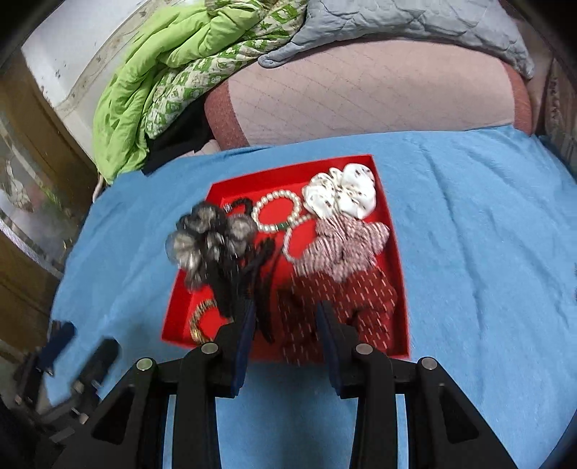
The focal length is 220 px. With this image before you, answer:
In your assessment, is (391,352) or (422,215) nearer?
(391,352)

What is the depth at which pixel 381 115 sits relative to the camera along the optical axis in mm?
332

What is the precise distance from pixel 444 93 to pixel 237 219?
0.437 metres

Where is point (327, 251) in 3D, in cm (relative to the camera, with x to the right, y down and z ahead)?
(3.9, 0.2, 20.0)

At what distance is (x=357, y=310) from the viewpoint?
159 millimetres

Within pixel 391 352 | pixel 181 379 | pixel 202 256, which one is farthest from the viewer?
pixel 202 256

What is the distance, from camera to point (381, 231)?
19.1cm

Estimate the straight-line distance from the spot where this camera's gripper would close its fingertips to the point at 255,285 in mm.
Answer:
73

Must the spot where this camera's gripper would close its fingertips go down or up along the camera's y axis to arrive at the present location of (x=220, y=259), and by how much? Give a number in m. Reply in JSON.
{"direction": "up", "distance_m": 0.026}

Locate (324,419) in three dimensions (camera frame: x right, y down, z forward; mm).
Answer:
(34, 143, 144)

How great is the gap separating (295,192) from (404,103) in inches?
11.05

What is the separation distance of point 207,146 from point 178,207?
0.744 feet

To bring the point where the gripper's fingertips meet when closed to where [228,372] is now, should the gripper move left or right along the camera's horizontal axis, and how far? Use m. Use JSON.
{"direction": "left", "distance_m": 0.022}

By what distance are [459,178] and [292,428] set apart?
355 mm

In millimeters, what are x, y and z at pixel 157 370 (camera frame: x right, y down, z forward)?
(-49, 47, 66)

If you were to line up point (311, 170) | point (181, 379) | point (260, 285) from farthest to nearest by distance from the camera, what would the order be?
1. point (311, 170)
2. point (260, 285)
3. point (181, 379)

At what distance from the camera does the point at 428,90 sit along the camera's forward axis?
0.861 ft

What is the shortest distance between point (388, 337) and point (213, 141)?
578mm

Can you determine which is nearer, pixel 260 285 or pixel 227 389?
pixel 227 389

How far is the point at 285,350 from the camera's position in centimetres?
14.9

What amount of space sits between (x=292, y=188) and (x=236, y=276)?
0.153 m

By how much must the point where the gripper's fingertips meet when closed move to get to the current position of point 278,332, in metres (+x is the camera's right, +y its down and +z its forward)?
(-0.007, 0.035, 0.053)

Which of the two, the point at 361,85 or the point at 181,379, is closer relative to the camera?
the point at 181,379

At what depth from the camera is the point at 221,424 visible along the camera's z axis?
6.27 inches

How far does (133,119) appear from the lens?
0.419 metres

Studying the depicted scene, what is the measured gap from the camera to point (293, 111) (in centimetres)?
36.5

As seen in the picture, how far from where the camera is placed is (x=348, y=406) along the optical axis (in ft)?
0.475
